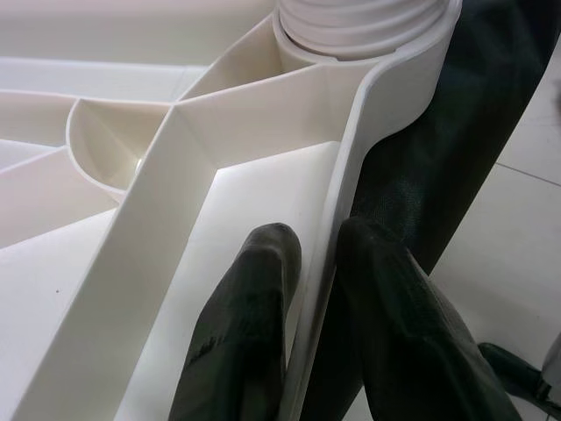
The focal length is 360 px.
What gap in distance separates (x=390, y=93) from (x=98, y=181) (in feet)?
0.337

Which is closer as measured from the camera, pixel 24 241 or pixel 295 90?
pixel 295 90

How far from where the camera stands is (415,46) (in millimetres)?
97

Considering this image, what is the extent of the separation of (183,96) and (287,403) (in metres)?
0.119

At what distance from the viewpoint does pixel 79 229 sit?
14.4 cm

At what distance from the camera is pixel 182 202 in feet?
0.441

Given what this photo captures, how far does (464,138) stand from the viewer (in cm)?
12.9

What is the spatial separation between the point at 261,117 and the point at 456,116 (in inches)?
2.75

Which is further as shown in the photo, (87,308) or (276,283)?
(87,308)

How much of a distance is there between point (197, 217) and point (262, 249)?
74 millimetres

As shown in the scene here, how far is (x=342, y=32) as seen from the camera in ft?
0.346

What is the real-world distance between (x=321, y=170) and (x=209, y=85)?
6.1 cm

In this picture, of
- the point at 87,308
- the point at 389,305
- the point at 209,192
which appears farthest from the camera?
the point at 209,192

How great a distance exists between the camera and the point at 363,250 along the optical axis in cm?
7.5

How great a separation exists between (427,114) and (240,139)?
0.230ft

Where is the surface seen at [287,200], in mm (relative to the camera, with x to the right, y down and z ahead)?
(0, -3, 132)

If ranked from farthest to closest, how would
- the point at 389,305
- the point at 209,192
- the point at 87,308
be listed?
1. the point at 209,192
2. the point at 87,308
3. the point at 389,305

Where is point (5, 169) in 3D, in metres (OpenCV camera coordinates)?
(-0.116, -0.016, 0.148)

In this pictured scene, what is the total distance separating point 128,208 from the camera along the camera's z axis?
11.3cm

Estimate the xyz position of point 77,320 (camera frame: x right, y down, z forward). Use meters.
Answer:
(-0.059, 0.032, 0.100)

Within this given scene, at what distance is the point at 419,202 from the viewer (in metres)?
0.123

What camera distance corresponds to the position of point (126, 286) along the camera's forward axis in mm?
113

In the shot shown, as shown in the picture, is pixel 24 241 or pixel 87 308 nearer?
pixel 87 308
